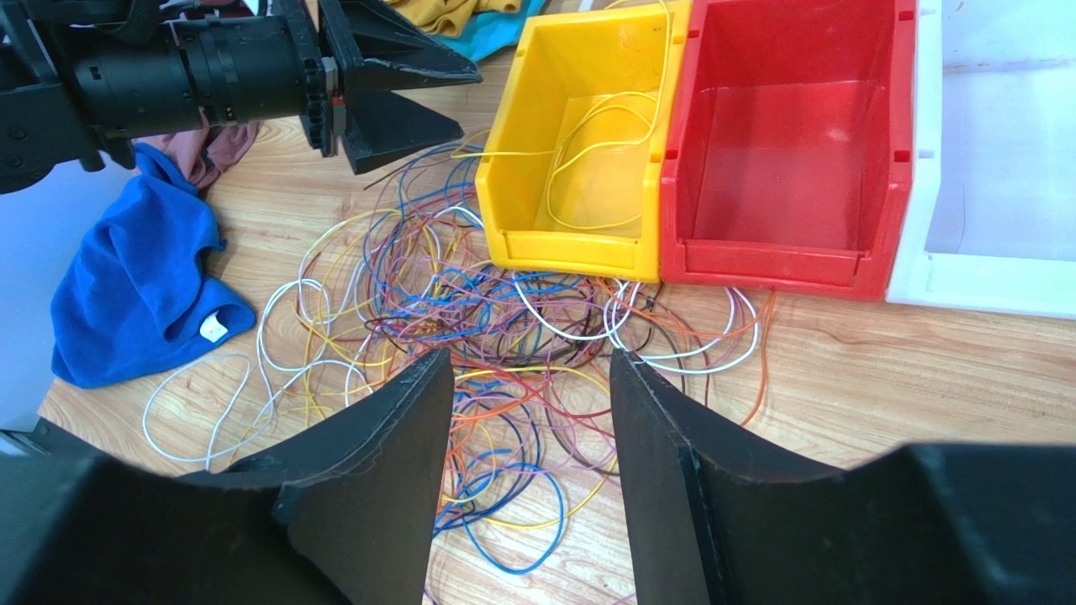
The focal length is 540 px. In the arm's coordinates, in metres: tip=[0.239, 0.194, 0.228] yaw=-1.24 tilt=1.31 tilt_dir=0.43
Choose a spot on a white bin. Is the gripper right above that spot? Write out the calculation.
White bin: pixel (988, 236)
Going straight down, the gripper lands at: (664, 458)
Offset right in the image ≈ 0.195 m
Offset up in the image ≈ 0.110 m
Image right, in the arm's axes = (cos(yaw), sin(yaw)) = (cos(-1.24), sin(-1.24)) = (0.325, -0.946)
Image up, in the arm's axes = (-sin(yaw), cos(yaw)) = (0.946, 0.325)
Move = offset right * image right + offset up * image up = 0.195 * (0.325, -0.946) + 0.110 * (0.946, 0.325) = (0.167, -0.149) m
New position = tip + move = (0.239, 0.194) + (0.167, -0.149) = (0.406, 0.045) m
Distance to move = sqrt(0.167^2 + (-0.149)^2) = 0.224 m
Lined up (within 0.02 m)? 0.224 >= 0.02, so no
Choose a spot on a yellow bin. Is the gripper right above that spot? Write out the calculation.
Yellow bin: pixel (569, 219)
Going straight down, the gripper lands at: (664, 458)
Offset right in the image ≈ -0.052 m
Offset up in the image ≈ 0.179 m
Image right, in the arm's axes = (cos(yaw), sin(yaw)) = (cos(-1.24), sin(-1.24)) = (0.325, -0.946)
Image up, in the arm's axes = (-sin(yaw), cos(yaw)) = (0.946, 0.325)
Move = offset right * image right + offset up * image up = -0.052 * (0.325, -0.946) + 0.179 * (0.946, 0.325) = (0.152, 0.107) m
New position = tip + move = (0.239, 0.194) + (0.152, 0.107) = (0.391, 0.301) m
Distance to move = sqrt(0.152^2 + 0.107^2) = 0.186 m
Lined up (within 0.02 m)? 0.186 >= 0.02, so no
